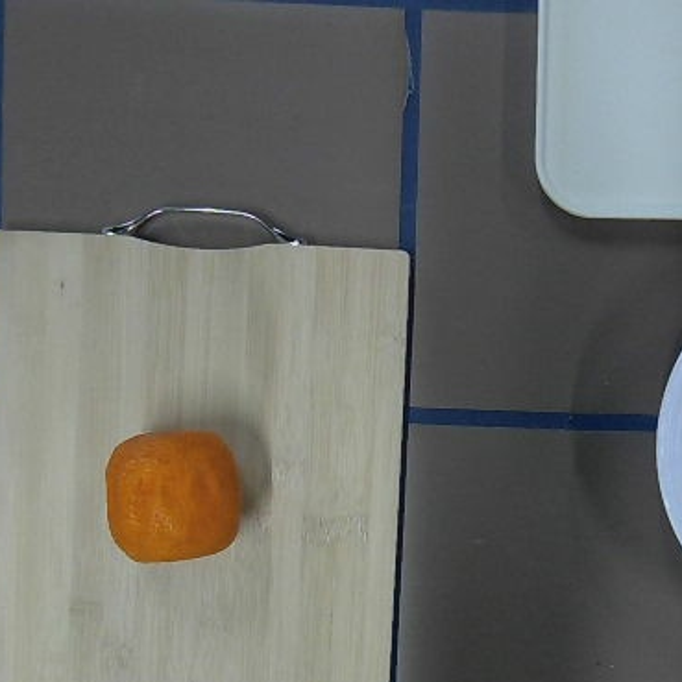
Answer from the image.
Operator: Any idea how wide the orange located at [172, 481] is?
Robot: 7.0 cm
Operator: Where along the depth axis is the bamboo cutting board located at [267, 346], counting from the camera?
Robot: 50.4 cm
